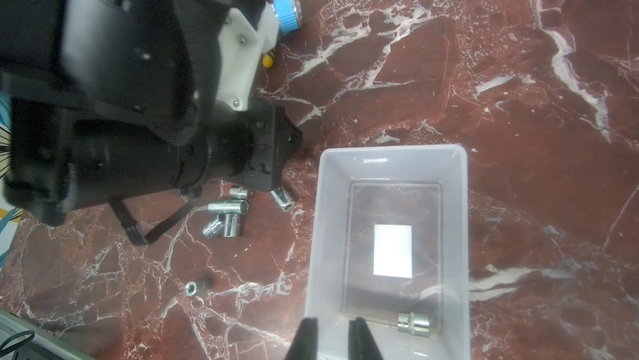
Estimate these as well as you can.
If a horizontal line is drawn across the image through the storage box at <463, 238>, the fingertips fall below it.
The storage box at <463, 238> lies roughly 11 cm from the fingertips.
